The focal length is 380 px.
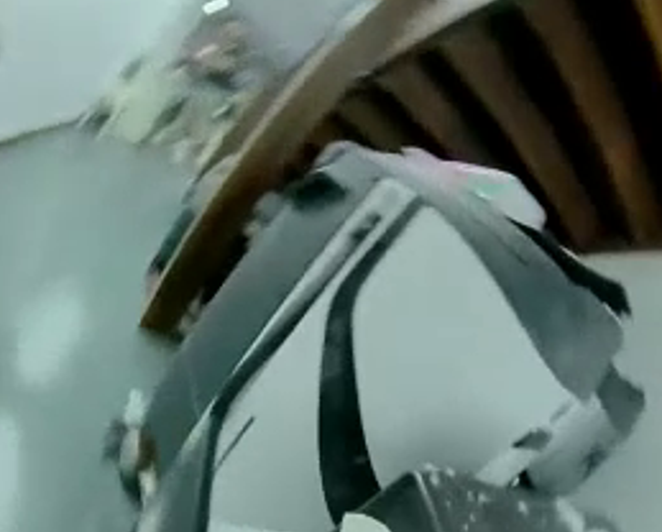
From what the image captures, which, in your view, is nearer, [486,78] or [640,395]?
[640,395]

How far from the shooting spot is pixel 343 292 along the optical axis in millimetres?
578

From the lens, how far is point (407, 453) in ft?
1.487

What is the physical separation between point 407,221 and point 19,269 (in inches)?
66.40

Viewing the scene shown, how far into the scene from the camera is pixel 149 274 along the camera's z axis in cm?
188.7

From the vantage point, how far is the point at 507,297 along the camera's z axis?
0.436 m

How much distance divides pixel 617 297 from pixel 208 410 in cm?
74.4

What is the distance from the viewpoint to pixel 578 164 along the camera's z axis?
4.595 feet

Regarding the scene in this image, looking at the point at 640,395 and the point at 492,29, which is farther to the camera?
the point at 492,29

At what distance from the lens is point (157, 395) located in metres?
0.928

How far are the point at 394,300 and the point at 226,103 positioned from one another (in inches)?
169.07

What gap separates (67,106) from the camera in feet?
10.232

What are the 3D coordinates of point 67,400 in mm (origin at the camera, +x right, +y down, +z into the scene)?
(-848, 388, 1040)

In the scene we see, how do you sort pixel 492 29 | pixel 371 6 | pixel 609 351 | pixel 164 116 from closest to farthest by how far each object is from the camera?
pixel 609 351 < pixel 492 29 < pixel 371 6 < pixel 164 116

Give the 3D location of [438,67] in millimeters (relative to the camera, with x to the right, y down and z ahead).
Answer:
(363, -703, 1307)

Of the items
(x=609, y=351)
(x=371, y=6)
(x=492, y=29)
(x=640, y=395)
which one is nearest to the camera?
(x=609, y=351)

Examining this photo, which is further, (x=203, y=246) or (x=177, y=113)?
(x=177, y=113)

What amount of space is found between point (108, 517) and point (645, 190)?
6.861 ft

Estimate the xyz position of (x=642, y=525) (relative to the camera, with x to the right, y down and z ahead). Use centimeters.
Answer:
(112.3, 85.2, 91.7)

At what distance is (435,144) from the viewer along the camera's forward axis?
155.6 cm

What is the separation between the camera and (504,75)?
1.200 meters

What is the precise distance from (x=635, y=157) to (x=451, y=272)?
48.65 inches

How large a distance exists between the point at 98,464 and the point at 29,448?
7.95 inches
